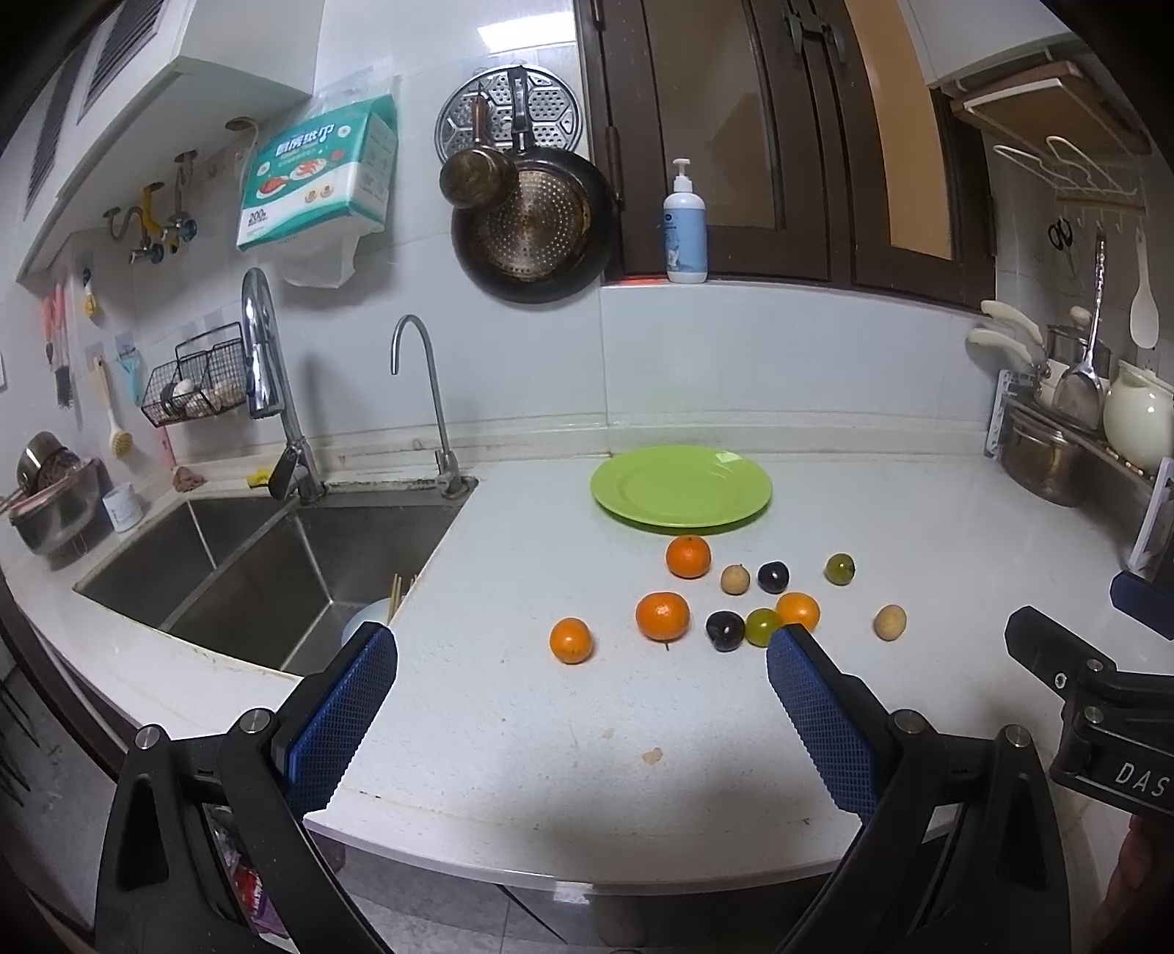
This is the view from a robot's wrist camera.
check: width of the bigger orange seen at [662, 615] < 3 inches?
yes

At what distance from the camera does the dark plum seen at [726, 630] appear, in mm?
301 millimeters

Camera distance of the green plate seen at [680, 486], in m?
0.547 meters

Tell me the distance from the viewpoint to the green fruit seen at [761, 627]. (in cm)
30.1 centimeters

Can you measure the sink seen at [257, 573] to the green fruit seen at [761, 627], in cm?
66.4 centimeters

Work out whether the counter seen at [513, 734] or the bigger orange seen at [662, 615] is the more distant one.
the bigger orange

